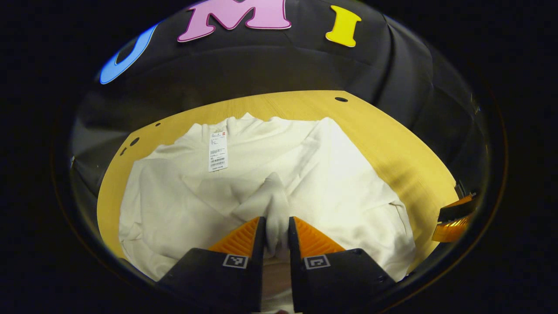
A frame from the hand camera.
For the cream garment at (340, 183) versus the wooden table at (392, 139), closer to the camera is the cream garment.
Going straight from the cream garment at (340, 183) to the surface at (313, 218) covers 8.0cm.
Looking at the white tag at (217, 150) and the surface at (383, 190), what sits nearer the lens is the surface at (383, 190).
